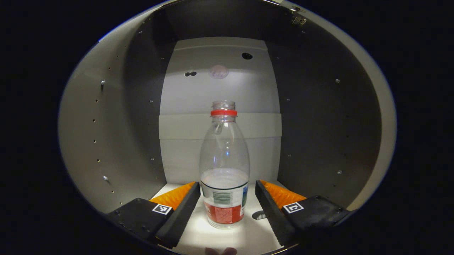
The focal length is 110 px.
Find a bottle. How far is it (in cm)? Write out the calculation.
Location: (224, 154)
Edge pixels: (199, 164), (249, 164)
Span in pixels = 249 - 199 = 50 px
True span ≈ 5.9 cm
Depth = focal length · true span / span in pixels = 110 · 5.9 / 50 = 13.0 cm
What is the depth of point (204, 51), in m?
0.286
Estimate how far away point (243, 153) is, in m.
0.125
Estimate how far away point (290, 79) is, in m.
0.227
